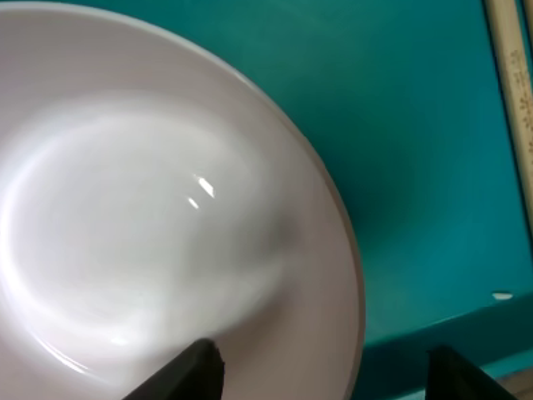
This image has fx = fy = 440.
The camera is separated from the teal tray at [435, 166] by 13.5 centimetres.
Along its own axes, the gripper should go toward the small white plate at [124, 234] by 5.9 centimetres left and 0.8 centimetres up.
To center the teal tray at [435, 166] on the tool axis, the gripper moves 3.4 centimetres right and 2.4 centimetres up.
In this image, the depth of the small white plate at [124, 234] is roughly 13.0 centimetres.
